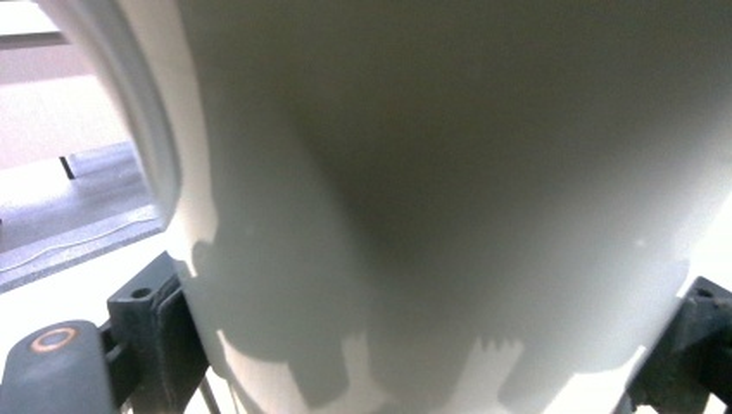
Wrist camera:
In camera coordinates, the point at (85, 238) has a depth of 141.3 cm.
Relative to the camera, the point at (33, 276) sits at a depth of 27.6 cm.
Out of the point at (57, 190) and the point at (61, 90), closest to the camera is the point at (61, 90).
With the point at (21, 40) set to zero depth, the point at (78, 173) sits at 78.2 cm.
The camera's distance to the point at (75, 75) comes out to 115.4 cm.
